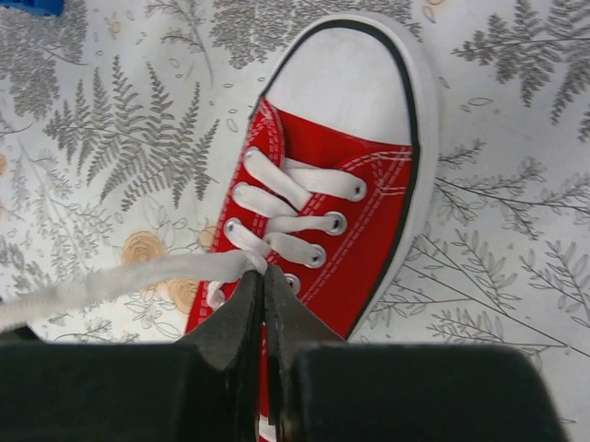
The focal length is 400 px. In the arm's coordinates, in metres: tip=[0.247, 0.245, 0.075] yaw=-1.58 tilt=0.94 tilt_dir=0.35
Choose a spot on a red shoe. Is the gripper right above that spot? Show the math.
Red shoe: at (326, 206)
Going straight down, the gripper lands at: (323, 257)
Offset right in the image ~ 0.017 m
Offset up in the image ~ 0.026 m
Image right, in the arm's axes = (cos(yaw), sin(yaw)) = (cos(-1.58), sin(-1.58)) = (-0.009, -1.000)
Image up, in the arm's axes = (-sin(yaw), cos(yaw)) = (1.000, -0.009)
Move = offset right * image right + offset up * image up = 0.017 * (-0.009, -1.000) + 0.026 * (1.000, -0.009) = (0.026, -0.017) m
New position = tip + move = (0.247, 0.245) + (0.026, -0.017) = (0.273, 0.228) m
Distance to move = sqrt(0.026**2 + (-0.017)**2) = 0.031 m
Lined up (within 0.02 m)? 0.031 >= 0.02, so no
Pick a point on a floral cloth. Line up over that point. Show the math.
Floral cloth: at (65, 119)
Going straight down, the gripper lands at: (323, 257)
Offset right in the image ~ -0.196 m
Offset up in the image ~ 0.096 m
Image right, in the arm's axes = (cos(yaw), sin(yaw)) = (cos(-1.58), sin(-1.58)) = (-0.009, -1.000)
Image up, in the arm's axes = (-sin(yaw), cos(yaw)) = (1.000, -0.009)
Move = offset right * image right + offset up * image up = -0.196 * (-0.009, -1.000) + 0.096 * (1.000, -0.009) = (0.098, 0.195) m
New position = tip + move = (0.247, 0.245) + (0.098, 0.195) = (0.345, 0.440) m
Distance to move = sqrt(0.098**2 + 0.195**2) = 0.218 m
Lined up before the move (within 0.02 m)? 0.218 >= 0.02, so no
